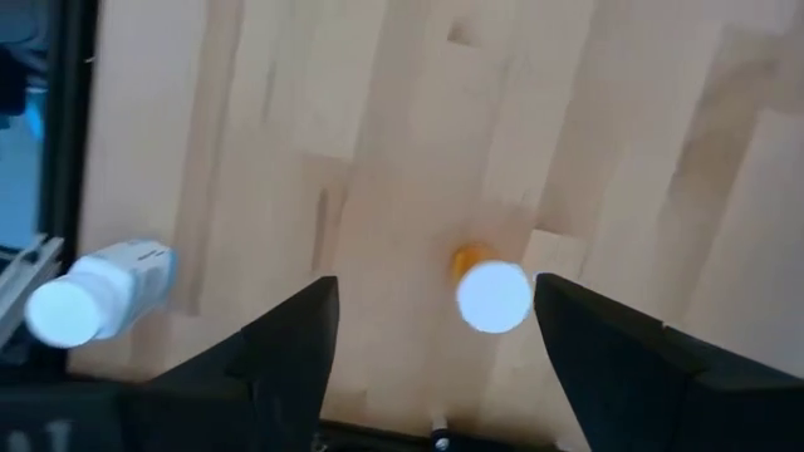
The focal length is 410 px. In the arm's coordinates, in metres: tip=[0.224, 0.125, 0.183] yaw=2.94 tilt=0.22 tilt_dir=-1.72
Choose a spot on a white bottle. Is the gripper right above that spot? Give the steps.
White bottle: at (103, 291)
Going straight down, the gripper lands at: (421, 211)
Gap right in the picture ≈ -0.187 m
Gap up in the picture ≈ -0.040 m
Picture right, in the arm's axes = (cos(yaw), sin(yaw)) = (cos(2.94), sin(2.94)) = (-0.980, 0.200)
Picture up, in the arm's axes = (-sin(yaw), cos(yaw)) = (-0.200, -0.980)
Move = gap right · picture right + gap up · picture up = -0.187 · (-0.980, 0.200) + (-0.040) · (-0.200, -0.980) = (0.191, 0.002) m
Target = tip + move = (0.224, 0.125) + (0.191, 0.002) = (0.415, 0.127) m
Distance to move = √(0.191² + 0.002²) = 0.191 m
Lined up (within 0.02 m)? 0.191 ≥ 0.02, so no
